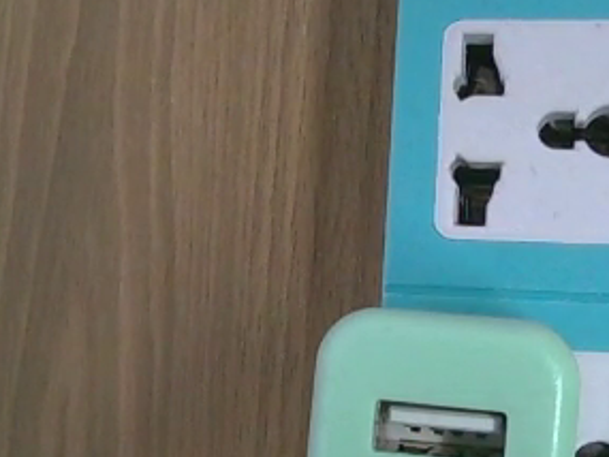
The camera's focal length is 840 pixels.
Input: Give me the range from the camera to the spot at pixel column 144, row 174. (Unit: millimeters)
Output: ~173 millimeters
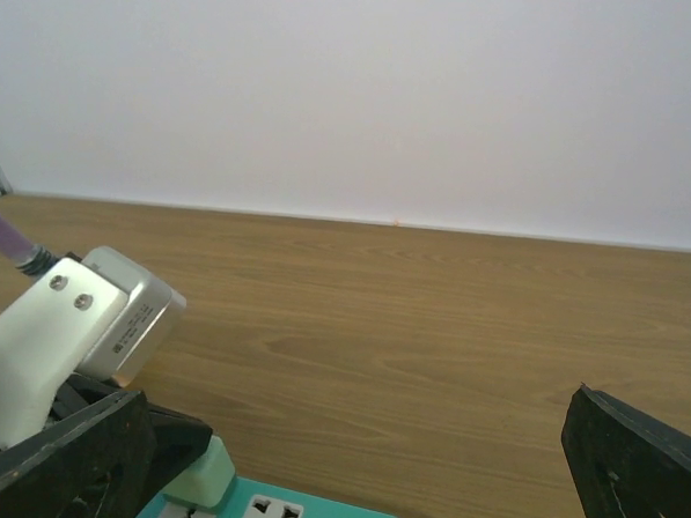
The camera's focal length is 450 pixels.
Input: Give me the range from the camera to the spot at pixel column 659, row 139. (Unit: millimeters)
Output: ~467 millimeters
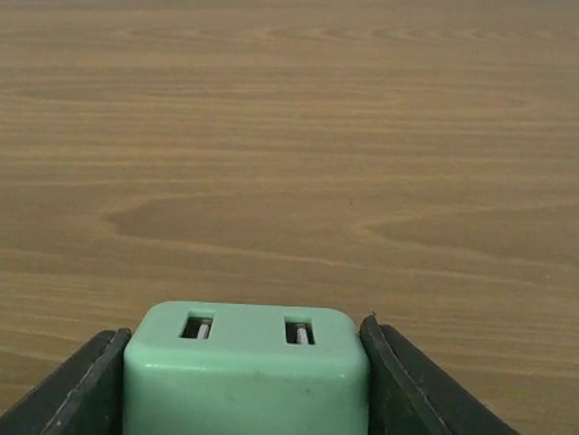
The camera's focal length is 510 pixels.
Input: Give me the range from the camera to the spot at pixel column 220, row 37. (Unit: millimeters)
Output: ~320 millimeters
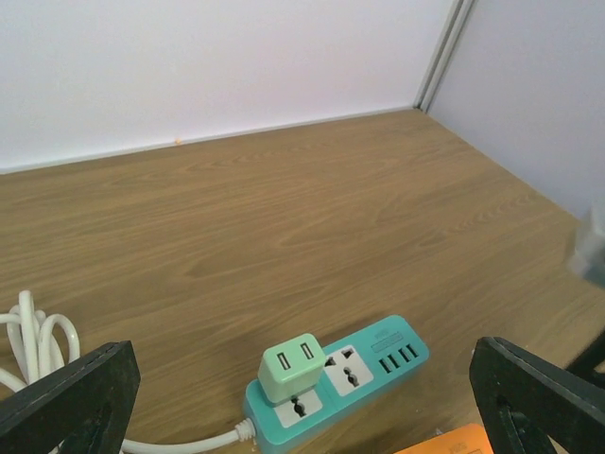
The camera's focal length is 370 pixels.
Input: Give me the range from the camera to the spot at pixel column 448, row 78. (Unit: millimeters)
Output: ~747 millimeters
